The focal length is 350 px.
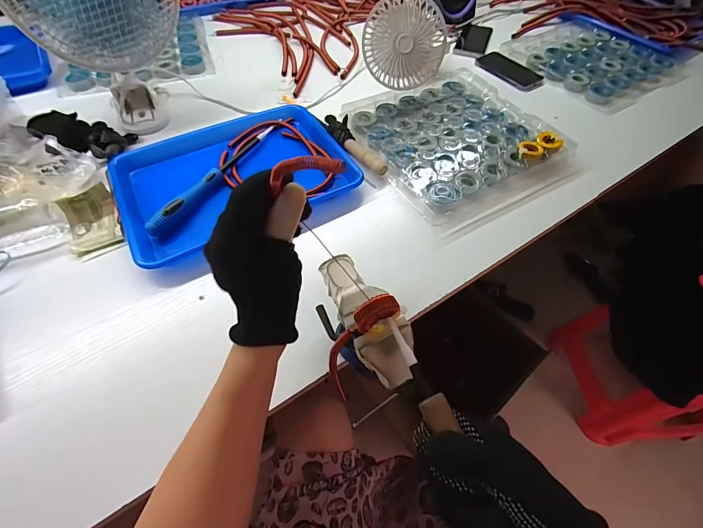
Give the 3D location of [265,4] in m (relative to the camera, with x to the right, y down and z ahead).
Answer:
(-0.238, -0.727, 0.965)

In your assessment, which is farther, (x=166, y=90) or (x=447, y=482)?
(x=166, y=90)

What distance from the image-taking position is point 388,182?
57.3cm

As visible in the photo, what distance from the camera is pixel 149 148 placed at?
0.589 m

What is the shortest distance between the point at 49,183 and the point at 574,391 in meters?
1.337

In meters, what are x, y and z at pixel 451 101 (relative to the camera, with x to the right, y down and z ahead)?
(0.195, -0.314, 0.655)

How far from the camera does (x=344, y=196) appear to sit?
0.560 metres

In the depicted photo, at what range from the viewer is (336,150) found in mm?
569

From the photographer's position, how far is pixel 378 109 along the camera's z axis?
25.62 inches

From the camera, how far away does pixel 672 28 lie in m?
0.813

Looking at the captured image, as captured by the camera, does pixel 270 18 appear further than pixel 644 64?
Yes

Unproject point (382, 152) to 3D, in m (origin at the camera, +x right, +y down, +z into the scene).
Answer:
(0.054, -0.191, 0.584)

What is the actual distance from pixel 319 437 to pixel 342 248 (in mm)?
261

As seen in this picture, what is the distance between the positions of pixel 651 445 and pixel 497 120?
102.7 cm

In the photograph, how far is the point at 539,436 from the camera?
114.0 centimetres

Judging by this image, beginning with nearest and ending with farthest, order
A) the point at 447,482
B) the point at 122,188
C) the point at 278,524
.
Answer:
the point at 447,482 → the point at 278,524 → the point at 122,188

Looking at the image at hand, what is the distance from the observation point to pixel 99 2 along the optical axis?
1.557 feet

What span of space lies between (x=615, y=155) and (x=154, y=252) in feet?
2.709

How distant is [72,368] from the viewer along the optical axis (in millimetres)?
402

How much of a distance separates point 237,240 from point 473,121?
0.529 meters

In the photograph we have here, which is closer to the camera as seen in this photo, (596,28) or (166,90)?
(166,90)

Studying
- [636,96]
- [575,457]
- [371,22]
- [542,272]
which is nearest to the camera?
[371,22]

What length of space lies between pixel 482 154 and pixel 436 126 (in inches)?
4.14
